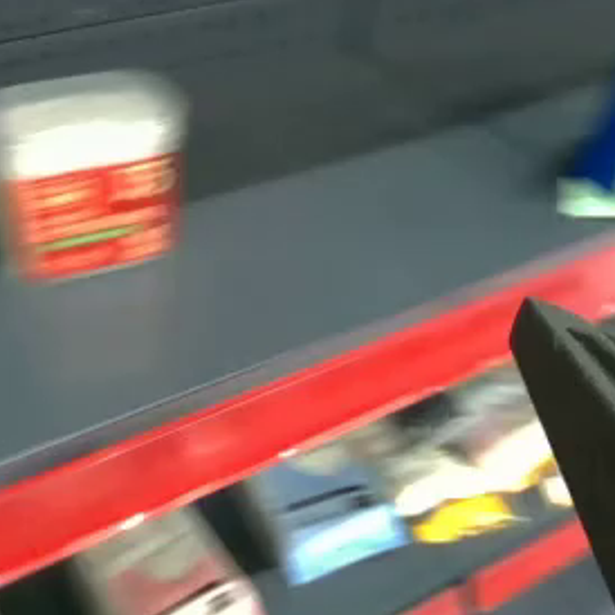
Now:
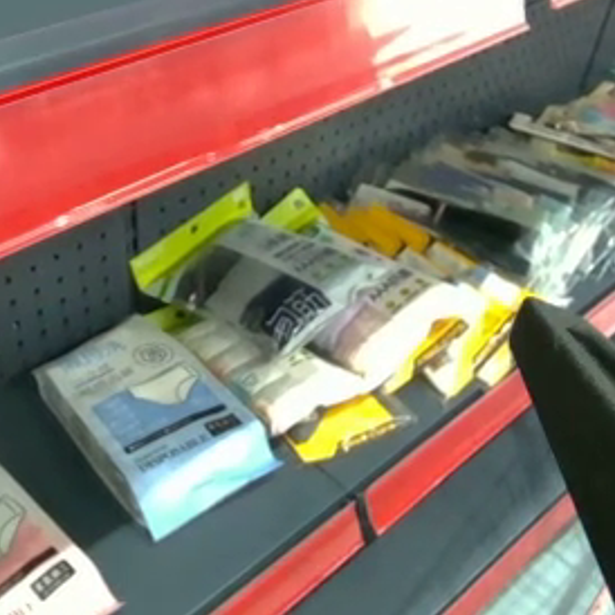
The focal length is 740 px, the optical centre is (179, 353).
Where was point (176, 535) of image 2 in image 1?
[313, 584]
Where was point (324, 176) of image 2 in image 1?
hidden
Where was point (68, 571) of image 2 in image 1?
[227, 600]
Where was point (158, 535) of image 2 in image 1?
[300, 582]
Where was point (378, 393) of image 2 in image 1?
[501, 495]
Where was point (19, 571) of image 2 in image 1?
[193, 592]
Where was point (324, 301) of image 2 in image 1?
[462, 412]
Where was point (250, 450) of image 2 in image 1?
[383, 526]
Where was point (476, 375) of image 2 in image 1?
hidden
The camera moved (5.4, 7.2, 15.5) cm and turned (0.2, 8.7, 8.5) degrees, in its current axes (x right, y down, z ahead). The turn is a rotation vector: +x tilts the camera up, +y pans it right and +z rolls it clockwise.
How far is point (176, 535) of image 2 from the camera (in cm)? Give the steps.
Match in image 1: (313, 584)
Lens distortion: small
With the camera's turn undone = (313, 584) rotated by (-0.2, -8.7, -8.5) degrees = (232, 569)
Disparity in x = 232 - 176 = 56 px
Pixels from centre = 232 - 179 = 53 px
Depth = (focal length · move right - pixels from centre · move ahead) / disparity = (740 · 5.4 - 53 · 15.5) / 56 = (3996 - 821.5) / 56 = 3174.5 / 56 = 56.7 cm
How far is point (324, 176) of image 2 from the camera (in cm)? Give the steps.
Match in image 1: hidden, so can't triangulate
Depth ≈ 81.6 cm
